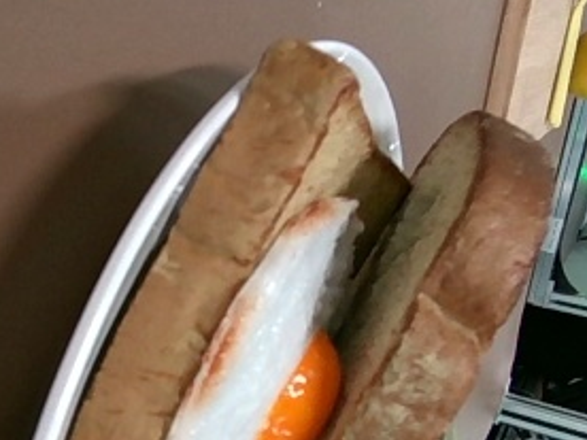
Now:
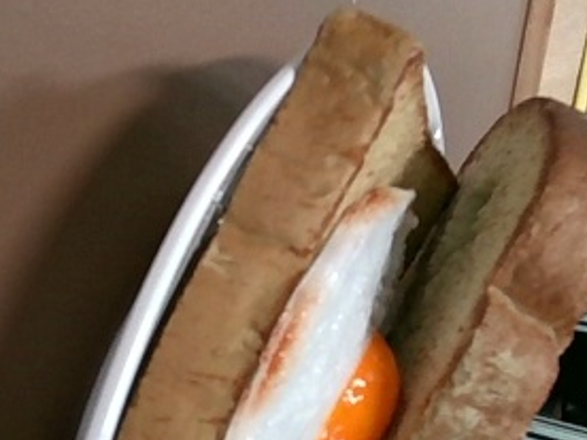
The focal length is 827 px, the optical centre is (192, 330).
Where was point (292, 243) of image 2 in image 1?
[234, 254]
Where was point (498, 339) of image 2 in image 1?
[424, 342]
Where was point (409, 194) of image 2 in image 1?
[352, 204]
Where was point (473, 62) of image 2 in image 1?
[447, 55]
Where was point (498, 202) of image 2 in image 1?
[436, 212]
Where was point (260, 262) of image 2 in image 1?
[205, 270]
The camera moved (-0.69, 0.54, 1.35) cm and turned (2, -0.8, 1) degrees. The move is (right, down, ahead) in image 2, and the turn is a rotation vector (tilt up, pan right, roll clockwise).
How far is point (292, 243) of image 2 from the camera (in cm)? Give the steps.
In image 1: (234, 254)
Lens distortion: small
With the camera's turn undone = (234, 254) rotated by (-2, 0.8, -1) degrees = (244, 282)
Disparity in x = 244 - 292 = -48 px
Pixels from centre = 244 - 192 = 52 px
Depth = (focal length × move right - pixels from centre × move ahead) / disparity = (827 × (-0.69) - 52 × 1.35) / (-48) = (-570.63 - 70.2) / (-48) = -640.83 / (-48) = 13.4 cm
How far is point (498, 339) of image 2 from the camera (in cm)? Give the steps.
In image 1: (424, 342)
Lens distortion: small
With the camera's turn undone = (424, 342) rotated by (-2, 0.8, -1) degrees = (437, 367)
Disparity in x = 437 - 498 = -61 px
Pixels from centre = 437 - 192 = 245 px
Depth = (focal length × move right - pixels from centre × move ahead) / disparity = (827 × (-0.69) - 245 × 1.35) / (-61) = (-570.63 - 330.75) / (-61) = -901.38 / (-61) = 14.8 cm
